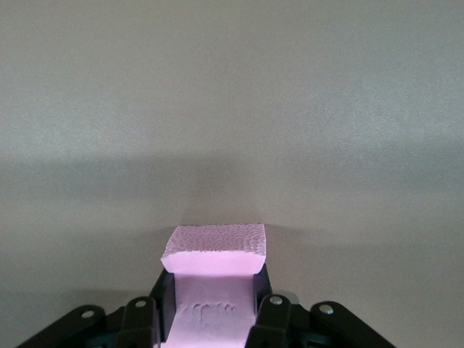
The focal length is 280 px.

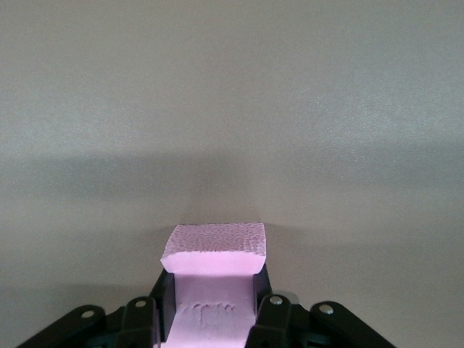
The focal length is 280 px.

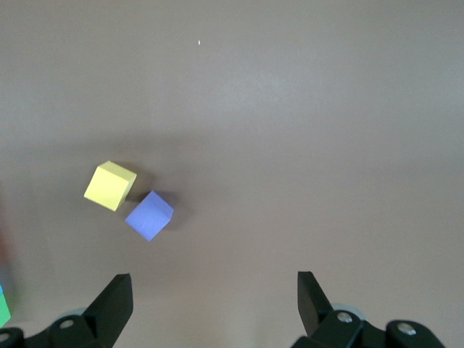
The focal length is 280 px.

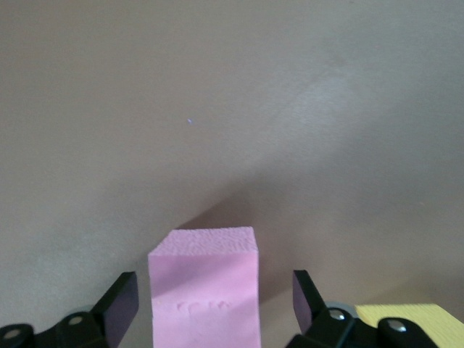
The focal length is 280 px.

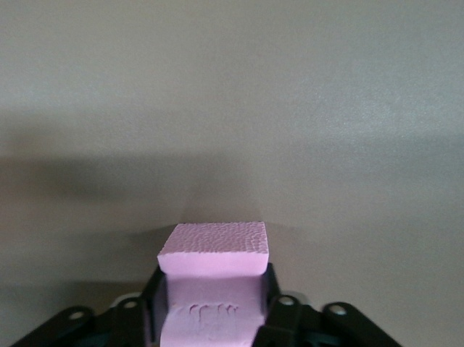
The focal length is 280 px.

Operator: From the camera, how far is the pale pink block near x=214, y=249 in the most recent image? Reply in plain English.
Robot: Approximately 13.7 centimetres.
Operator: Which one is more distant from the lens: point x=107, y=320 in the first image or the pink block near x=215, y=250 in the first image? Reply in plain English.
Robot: Probably the pink block near x=215, y=250 in the first image.
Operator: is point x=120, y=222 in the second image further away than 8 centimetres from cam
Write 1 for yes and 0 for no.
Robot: 1
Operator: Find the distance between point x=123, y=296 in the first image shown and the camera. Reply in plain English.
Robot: I'd say 20.8 centimetres.
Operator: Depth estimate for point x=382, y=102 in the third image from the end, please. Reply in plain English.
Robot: Approximately 57.0 centimetres.
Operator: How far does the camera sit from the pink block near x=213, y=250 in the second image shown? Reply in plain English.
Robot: Around 13.6 centimetres.
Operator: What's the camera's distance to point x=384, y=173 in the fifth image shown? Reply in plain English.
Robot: 18.9 centimetres, roughly.
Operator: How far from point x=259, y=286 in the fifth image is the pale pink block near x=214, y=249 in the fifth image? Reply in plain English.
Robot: ~2.8 centimetres
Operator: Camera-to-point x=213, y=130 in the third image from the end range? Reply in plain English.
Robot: I'd estimate 55.2 centimetres.
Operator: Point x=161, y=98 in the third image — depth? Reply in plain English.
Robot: I'd say 53.0 centimetres.
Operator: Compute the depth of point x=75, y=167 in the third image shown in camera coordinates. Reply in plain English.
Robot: Estimated at 54.2 centimetres.
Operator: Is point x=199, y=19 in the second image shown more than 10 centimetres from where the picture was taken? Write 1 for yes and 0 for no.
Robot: 1
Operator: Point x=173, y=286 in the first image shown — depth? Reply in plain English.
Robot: Around 14.1 centimetres.
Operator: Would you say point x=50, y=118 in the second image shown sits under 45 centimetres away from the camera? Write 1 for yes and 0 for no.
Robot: 1
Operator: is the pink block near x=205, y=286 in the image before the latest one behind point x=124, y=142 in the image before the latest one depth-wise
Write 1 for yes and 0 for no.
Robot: 0
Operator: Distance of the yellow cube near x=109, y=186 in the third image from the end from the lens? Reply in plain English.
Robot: About 49.6 centimetres from the camera.
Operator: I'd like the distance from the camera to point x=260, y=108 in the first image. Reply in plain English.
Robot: I'd estimate 19.0 centimetres.
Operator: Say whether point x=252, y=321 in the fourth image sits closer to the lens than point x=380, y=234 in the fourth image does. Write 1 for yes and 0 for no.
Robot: 1
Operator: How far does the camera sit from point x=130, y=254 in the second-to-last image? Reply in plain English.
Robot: Maybe 21.1 centimetres.
